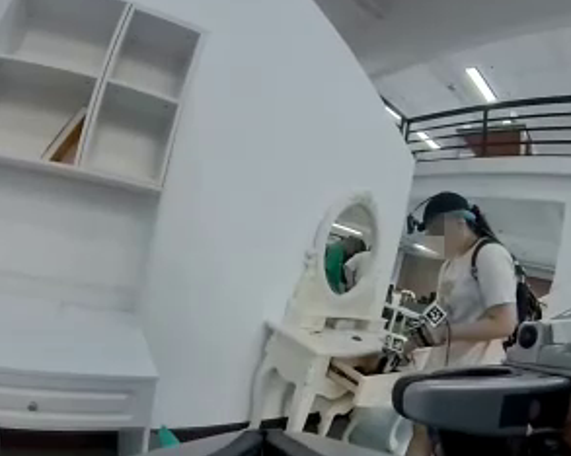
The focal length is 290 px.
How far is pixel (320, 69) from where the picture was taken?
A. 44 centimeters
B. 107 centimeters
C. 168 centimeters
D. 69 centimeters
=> C. 168 centimeters
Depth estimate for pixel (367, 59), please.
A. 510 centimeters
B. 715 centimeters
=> A. 510 centimeters
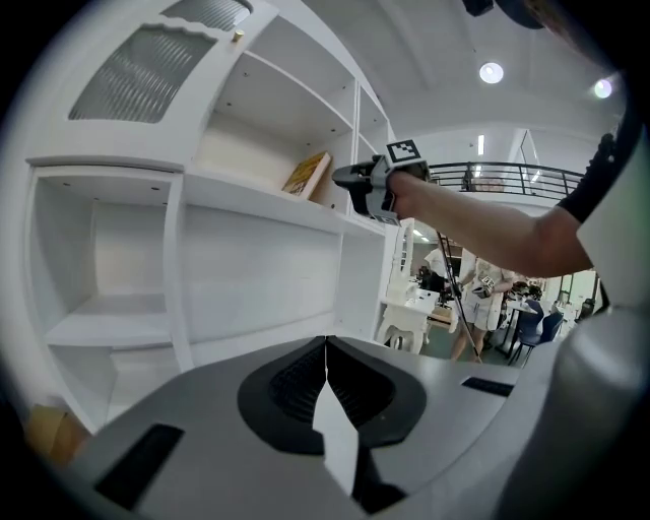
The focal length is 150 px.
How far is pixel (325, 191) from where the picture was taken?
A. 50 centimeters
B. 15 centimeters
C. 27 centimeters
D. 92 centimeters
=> A. 50 centimeters
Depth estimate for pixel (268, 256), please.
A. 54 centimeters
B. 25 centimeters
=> A. 54 centimeters
